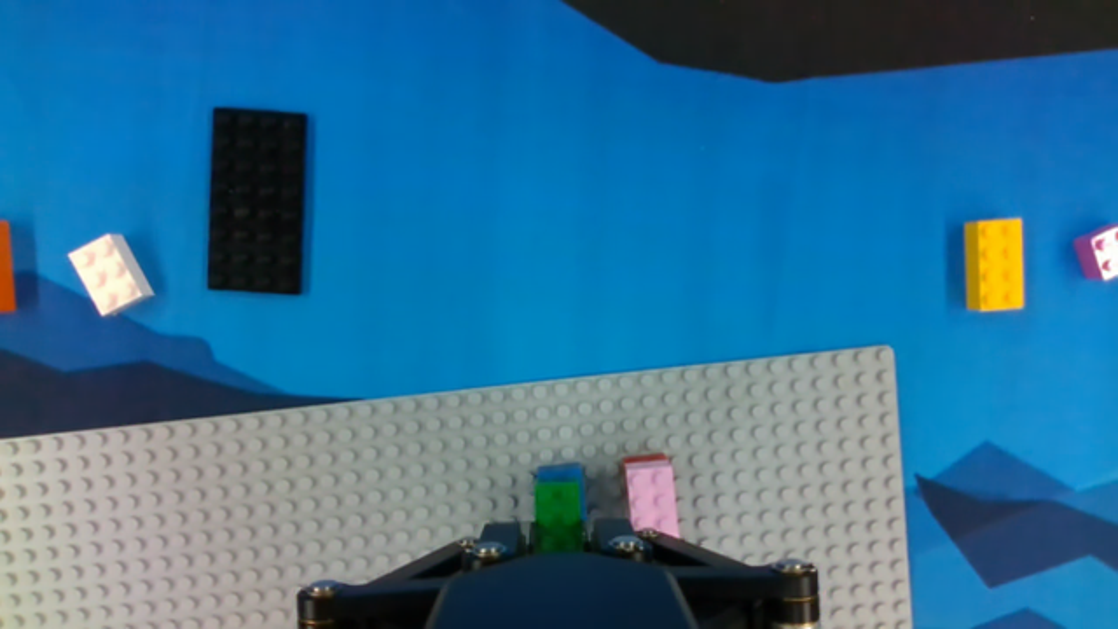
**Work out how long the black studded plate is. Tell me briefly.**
Lengthwise, the black studded plate comes in at around 6.4 cm.

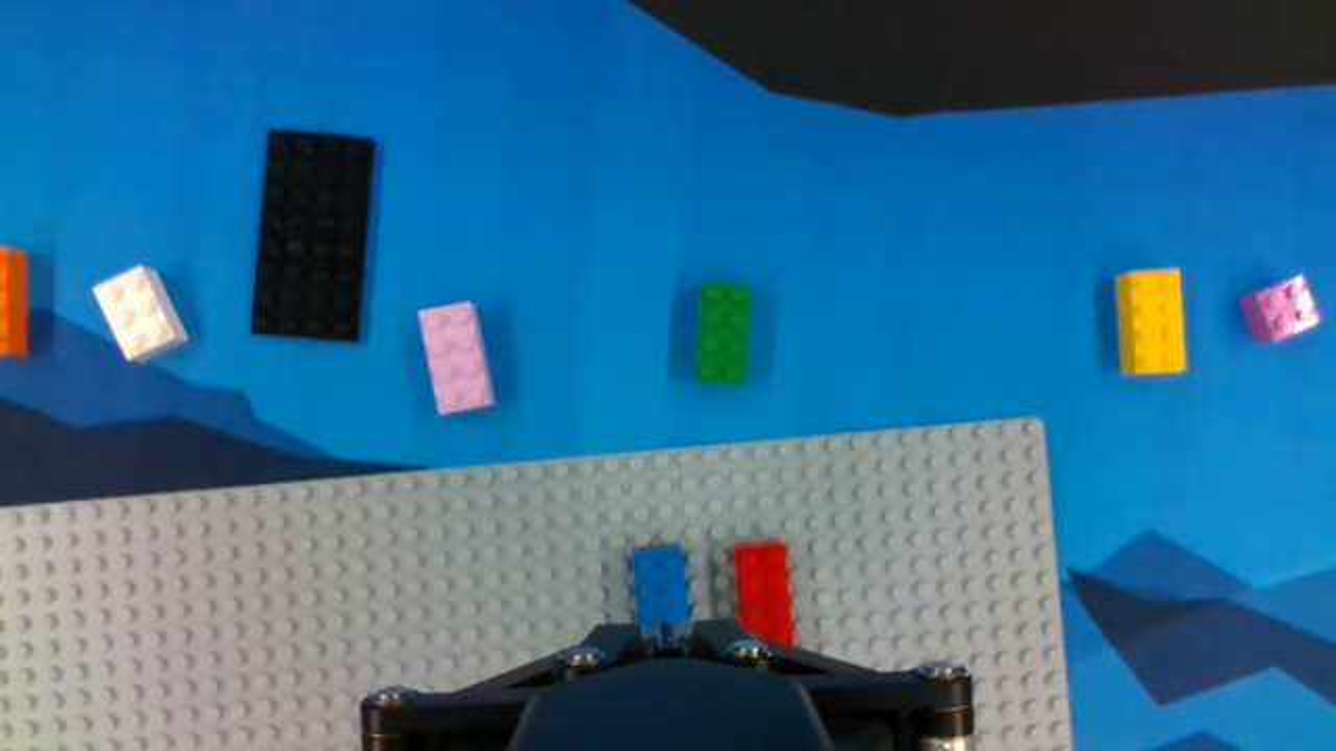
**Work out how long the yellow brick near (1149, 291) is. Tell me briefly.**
Lengthwise, the yellow brick near (1149, 291) comes in at around 3.2 cm.

